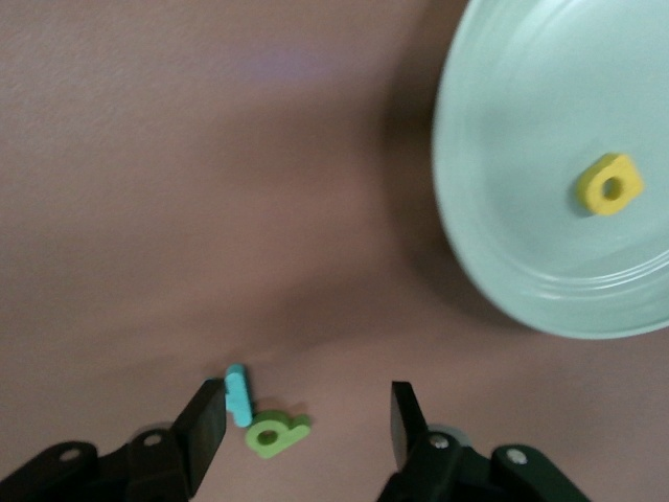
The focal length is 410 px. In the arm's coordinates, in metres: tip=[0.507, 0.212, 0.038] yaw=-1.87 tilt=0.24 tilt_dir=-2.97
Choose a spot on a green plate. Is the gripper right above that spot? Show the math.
Green plate: pixel (554, 84)
Going straight down, the gripper lands at: (304, 340)
Gap right in the picture ≈ 0.110 m
Gap up in the picture ≈ 0.121 m
Picture right, in the arm's axes = (cos(yaw), sin(yaw)) = (cos(-1.87), sin(-1.87)) = (-0.295, -0.956)
Picture up, in the arm's axes = (-sin(yaw), cos(yaw)) = (0.956, -0.295)
Move = gap right * picture right + gap up * picture up = 0.110 * (-0.295, -0.956) + 0.121 * (0.956, -0.295) = (0.083, -0.141) m
Target = tip + move = (0.507, 0.212) + (0.083, -0.141) = (0.590, 0.071) m
Distance to move = sqrt(0.083^2 + (-0.141)^2) = 0.164 m
Lined up (within 0.02 m)? 0.164 >= 0.02, so no
